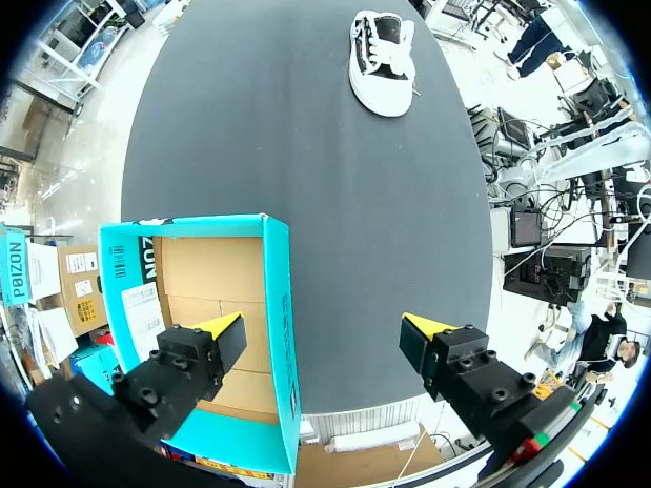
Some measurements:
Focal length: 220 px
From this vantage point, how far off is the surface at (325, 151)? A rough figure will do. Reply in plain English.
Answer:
The camera sees the surface at (325, 151) at a depth of 31cm.
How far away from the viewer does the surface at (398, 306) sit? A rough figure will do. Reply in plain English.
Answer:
The surface at (398, 306) lies at roughly 32cm from the camera.
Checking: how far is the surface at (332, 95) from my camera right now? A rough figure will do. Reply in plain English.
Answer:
The surface at (332, 95) has a depth from the camera of 31cm.
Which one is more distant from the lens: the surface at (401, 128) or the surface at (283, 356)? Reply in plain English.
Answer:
Of the two, the surface at (401, 128) and the surface at (283, 356), the farther is the surface at (401, 128).
